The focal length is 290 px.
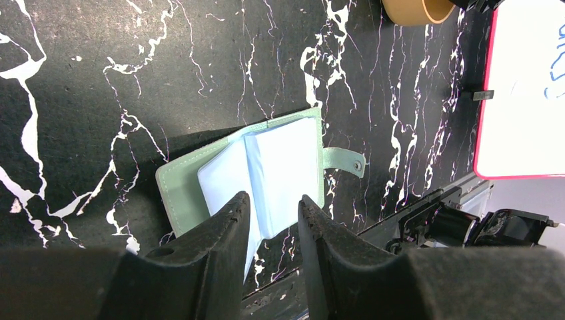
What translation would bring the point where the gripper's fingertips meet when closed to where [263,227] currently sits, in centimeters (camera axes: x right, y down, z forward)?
(-0.9, 3.7, 9.4)

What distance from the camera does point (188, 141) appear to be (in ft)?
0.641

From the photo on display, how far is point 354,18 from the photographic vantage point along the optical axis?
26.4 cm

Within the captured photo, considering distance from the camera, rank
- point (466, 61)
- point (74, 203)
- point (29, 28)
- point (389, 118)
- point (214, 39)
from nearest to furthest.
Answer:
point (29, 28) → point (74, 203) → point (214, 39) → point (389, 118) → point (466, 61)

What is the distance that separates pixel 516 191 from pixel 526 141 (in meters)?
0.247

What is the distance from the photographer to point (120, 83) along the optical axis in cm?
16.2

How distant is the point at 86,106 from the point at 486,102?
0.514m

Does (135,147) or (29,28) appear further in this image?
(135,147)

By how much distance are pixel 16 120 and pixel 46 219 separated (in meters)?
0.055

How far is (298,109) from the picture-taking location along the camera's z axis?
0.248 m

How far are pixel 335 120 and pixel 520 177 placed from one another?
395 millimetres

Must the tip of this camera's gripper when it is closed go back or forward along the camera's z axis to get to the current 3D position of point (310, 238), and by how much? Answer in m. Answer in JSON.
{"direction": "back", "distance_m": 0.058}

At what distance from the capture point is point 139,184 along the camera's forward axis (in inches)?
7.17

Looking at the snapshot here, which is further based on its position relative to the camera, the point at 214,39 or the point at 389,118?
the point at 389,118

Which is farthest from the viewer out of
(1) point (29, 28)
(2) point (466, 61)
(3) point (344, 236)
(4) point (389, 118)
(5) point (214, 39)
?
(2) point (466, 61)

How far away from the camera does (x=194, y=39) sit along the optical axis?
7.13 inches

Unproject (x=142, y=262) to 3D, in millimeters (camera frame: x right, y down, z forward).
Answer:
(-19, 14, 39)

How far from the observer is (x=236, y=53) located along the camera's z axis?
0.201 meters

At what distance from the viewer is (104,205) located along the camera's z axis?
172mm

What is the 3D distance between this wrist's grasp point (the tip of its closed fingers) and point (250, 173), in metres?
0.077

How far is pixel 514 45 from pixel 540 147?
0.166 metres

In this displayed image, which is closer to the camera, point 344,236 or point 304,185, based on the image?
point 344,236

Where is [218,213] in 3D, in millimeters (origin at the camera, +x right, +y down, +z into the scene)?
(-23, 19, 110)

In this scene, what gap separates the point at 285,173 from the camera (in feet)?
0.784

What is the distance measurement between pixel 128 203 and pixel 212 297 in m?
0.140

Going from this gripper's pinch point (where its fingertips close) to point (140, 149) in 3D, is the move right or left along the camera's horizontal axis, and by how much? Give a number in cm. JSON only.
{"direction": "left", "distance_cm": 8.2}

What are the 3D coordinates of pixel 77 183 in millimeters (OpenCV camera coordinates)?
(-113, 12, 161)
